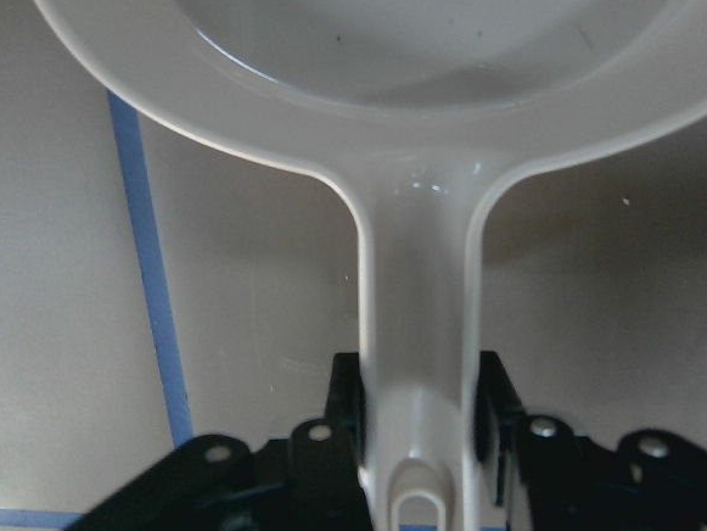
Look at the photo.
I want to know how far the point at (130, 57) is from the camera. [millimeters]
Close to 157 mm.
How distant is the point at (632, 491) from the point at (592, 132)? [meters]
0.087 m
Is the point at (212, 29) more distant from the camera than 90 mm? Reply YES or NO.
YES
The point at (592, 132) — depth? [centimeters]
It's roughly 14.2 cm from the lens.
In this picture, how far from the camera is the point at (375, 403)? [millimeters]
It's 149 mm away.
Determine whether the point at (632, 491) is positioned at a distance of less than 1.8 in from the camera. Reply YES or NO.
NO
